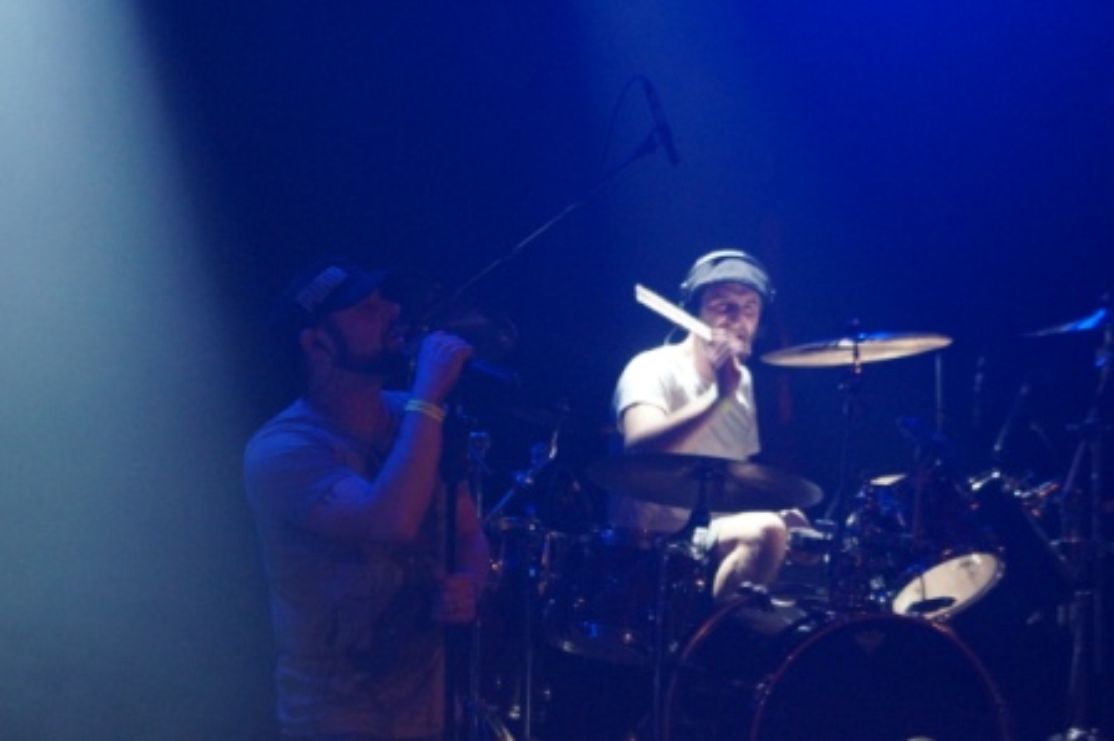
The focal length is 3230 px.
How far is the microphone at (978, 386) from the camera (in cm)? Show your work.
Edges: (981, 353), (974, 429)
Actual size across the line of sight ≈ 17.7 cm
Size in the image = √((981 − 974)² + (429 − 353)²) = 76 px
Depth = focal length × actual size ÷ size in the image = 3230 × 17.7 ÷ 76 = 752.2 cm
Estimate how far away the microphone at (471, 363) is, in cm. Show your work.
Edges: (405, 354), (516, 375)
Actual size across the line of sight ≈ 20.6 cm
Size in the image = √((516 − 405)² + (375 − 354)²) = 113 px
Depth = focal length × actual size ÷ size in the image = 3230 × 20.6 ÷ 113 = 588.8 cm
